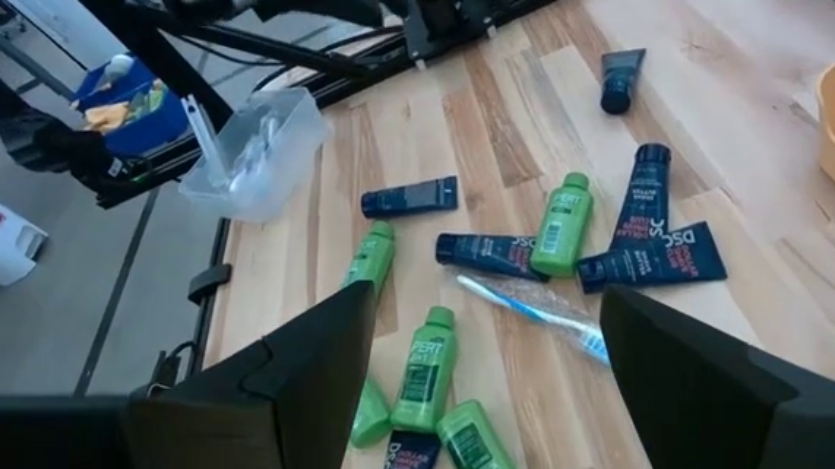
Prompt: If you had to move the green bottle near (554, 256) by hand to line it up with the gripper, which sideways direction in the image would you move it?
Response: left

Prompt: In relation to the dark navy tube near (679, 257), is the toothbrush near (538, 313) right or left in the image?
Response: left

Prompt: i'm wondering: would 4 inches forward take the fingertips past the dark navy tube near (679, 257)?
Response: No.

